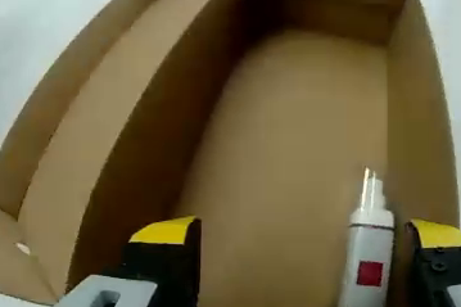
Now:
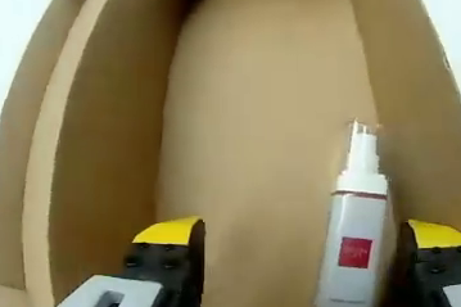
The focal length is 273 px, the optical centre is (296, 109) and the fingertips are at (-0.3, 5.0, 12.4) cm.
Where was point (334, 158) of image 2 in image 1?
[343, 196]
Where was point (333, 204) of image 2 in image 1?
[350, 234]
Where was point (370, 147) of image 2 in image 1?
[378, 189]
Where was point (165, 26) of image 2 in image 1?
[228, 48]
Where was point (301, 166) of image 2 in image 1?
[317, 197]
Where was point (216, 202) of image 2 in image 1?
[240, 209]
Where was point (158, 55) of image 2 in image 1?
[217, 72]
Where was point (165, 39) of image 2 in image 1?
[226, 59]
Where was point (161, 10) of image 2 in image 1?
[230, 34]
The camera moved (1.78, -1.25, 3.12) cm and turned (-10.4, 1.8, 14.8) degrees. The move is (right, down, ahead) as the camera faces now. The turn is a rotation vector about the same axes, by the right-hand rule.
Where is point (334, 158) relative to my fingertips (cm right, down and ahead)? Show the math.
Match in image 1: (343, 196)
Lens distortion: too large to triangulate
Estimated depth ~ 16.2 cm
Right of the camera = (x - centre x) * depth / focal length = (334 - 296) * 16.2 / 273 = 2.3 cm
Down from the camera = (y - centre y) * depth / focal length = (158 - 109) * 16.2 / 273 = 2.9 cm
Offset = (right, down, depth) - fingertips = (2.3, 2.9, 16.2) - (-0.3, 5.0, 12.4) = (2.6, -2.1, 3.8) cm
If I closed now, would that point be between the fingertips? no
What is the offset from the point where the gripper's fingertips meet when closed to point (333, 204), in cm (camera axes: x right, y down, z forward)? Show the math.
Match in image 1: (350, 234)
Lens distortion: too large to triangulate
Estimated depth ~ 12.6 cm
Right of the camera ~ 1.8 cm
Down from the camera ~ 4.6 cm
Offset = (right, down, depth) - fingertips = (1.8, 4.6, 12.6) - (-0.3, 5.0, 12.4) = (2.1, -0.4, 0.2) cm
If I closed now, would that point be between the fingertips? maybe
